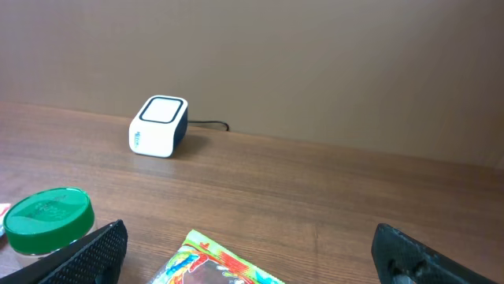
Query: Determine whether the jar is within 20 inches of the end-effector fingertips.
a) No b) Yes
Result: b) Yes
